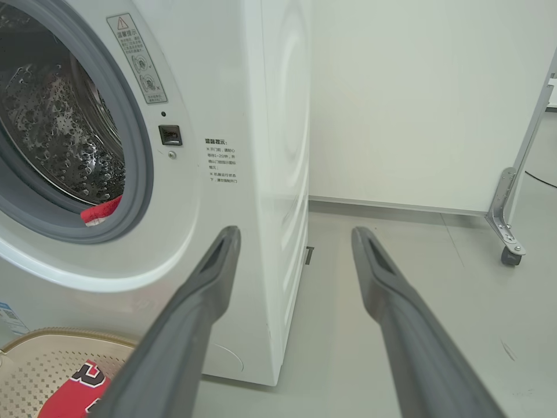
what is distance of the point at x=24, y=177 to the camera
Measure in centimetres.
Approx. 46.3 cm.

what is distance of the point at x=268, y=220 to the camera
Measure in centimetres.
Approx. 35.4 cm.

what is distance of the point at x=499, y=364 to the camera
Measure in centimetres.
Approx. 53.3 cm.

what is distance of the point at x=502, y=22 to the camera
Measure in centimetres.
Approx. 66.2 cm.

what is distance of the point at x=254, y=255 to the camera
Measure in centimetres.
Approx. 34.3 cm.

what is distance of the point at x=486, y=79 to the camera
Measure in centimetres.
Approx. 72.5 cm.

